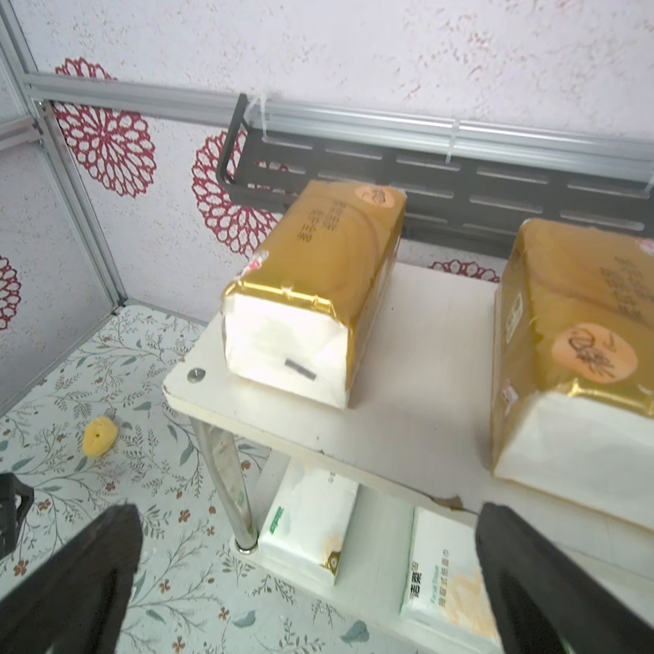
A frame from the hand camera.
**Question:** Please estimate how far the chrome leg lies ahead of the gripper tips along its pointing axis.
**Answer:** 6.3 in.

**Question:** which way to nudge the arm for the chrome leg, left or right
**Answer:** Left.

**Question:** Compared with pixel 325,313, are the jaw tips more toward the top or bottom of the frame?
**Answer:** Bottom.

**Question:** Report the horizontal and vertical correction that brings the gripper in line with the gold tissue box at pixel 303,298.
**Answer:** 0.2 in left / 0.5 in up.

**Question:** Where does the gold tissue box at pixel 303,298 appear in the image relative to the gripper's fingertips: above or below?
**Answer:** Above.

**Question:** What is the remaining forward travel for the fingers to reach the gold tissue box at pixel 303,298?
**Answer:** 4.5 in.

